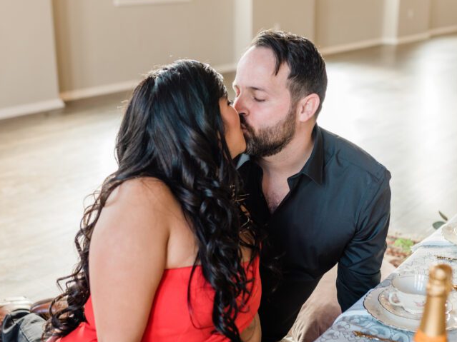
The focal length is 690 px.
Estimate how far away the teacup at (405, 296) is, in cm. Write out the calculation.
Edges: (412, 272), (412, 314)
Actual size: about 8.2 cm
Size in the image = 314 - 272 = 42 px
Depth = focal length * actual size / size in the image = 690 * 8.2 / 42 = 134.7 cm
